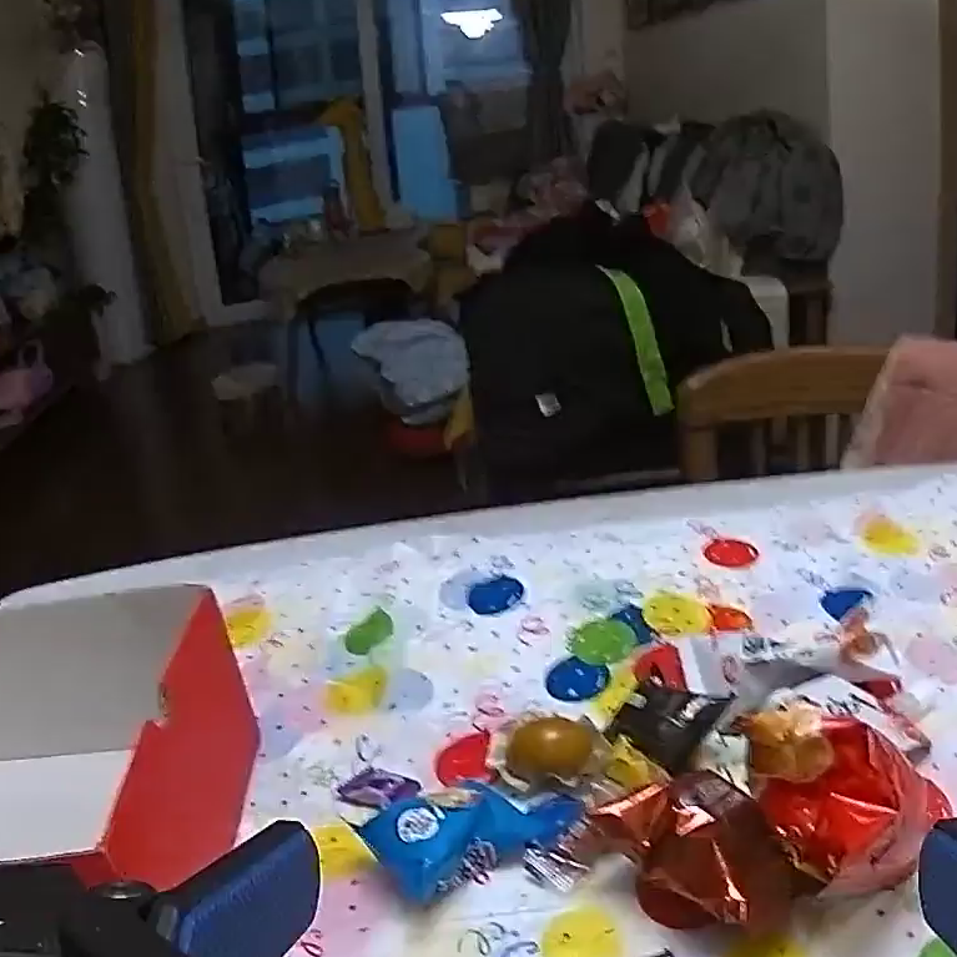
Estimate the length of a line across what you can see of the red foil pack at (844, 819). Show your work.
Real size ≈ 6.2 cm
Opposite edges: (797, 866), (906, 759)
Size in pixels = √((906 − 797)² + (866 − 759)²) = 153 px
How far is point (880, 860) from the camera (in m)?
0.357
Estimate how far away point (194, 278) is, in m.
4.468
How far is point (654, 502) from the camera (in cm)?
76.7
